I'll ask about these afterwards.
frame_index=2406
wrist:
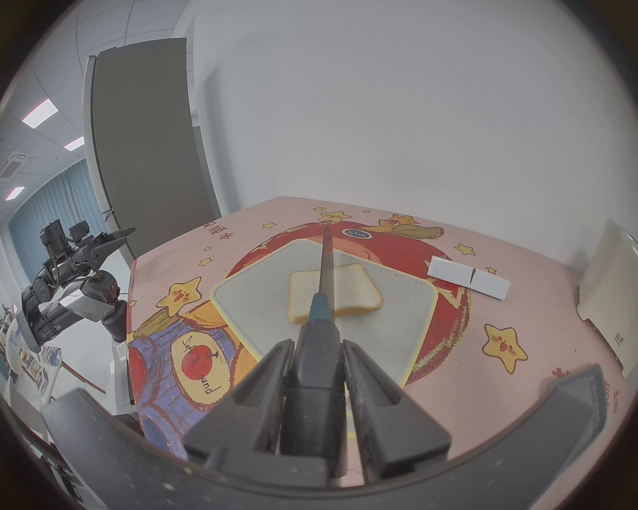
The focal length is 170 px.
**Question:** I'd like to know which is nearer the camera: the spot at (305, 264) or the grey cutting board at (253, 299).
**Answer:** the grey cutting board at (253, 299)

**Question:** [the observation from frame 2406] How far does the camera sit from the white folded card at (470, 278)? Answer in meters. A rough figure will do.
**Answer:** 0.18m

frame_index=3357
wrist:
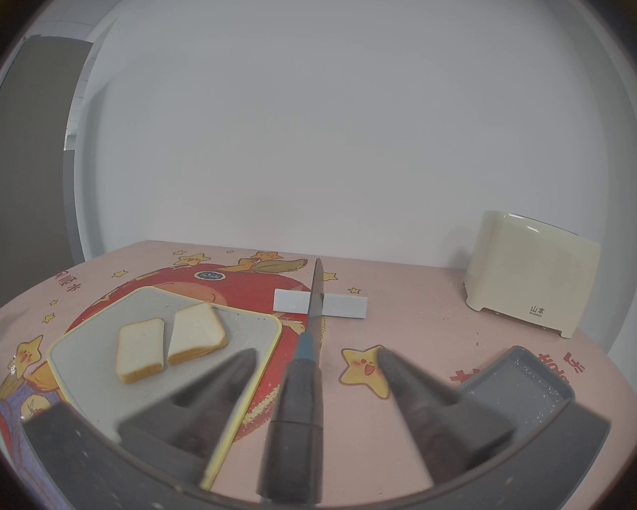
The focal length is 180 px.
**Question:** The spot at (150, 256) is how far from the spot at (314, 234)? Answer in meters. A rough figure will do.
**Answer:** 0.43m

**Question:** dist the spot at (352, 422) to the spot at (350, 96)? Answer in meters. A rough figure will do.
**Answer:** 0.53m

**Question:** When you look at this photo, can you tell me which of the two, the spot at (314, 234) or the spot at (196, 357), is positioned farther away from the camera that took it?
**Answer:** the spot at (314, 234)

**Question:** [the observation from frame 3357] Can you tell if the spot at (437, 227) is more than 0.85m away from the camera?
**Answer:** nope

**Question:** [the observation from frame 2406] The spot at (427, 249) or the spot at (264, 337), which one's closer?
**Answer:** the spot at (264, 337)

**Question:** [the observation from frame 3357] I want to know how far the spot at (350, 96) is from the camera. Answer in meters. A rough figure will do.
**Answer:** 0.33m

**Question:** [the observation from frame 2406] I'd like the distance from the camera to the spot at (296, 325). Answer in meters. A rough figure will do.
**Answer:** 0.17m

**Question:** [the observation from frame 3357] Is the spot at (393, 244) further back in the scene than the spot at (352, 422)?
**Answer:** yep

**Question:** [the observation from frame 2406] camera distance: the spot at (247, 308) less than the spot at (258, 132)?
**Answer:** yep

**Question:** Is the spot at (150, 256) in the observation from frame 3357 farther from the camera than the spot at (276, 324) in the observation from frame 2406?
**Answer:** yep

